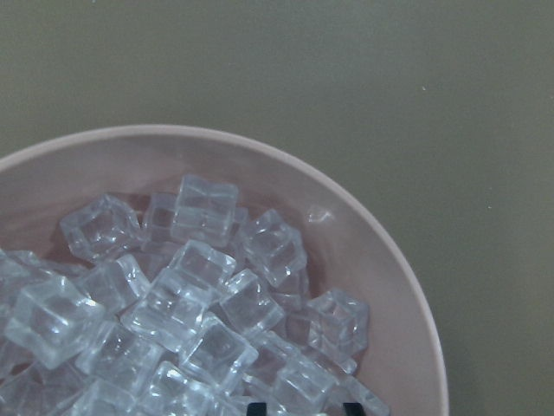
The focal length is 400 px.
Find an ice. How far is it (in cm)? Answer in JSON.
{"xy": [204, 207], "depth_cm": 17.0}
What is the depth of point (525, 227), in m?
0.286
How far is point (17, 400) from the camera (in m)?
0.155
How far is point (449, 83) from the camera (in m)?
0.278
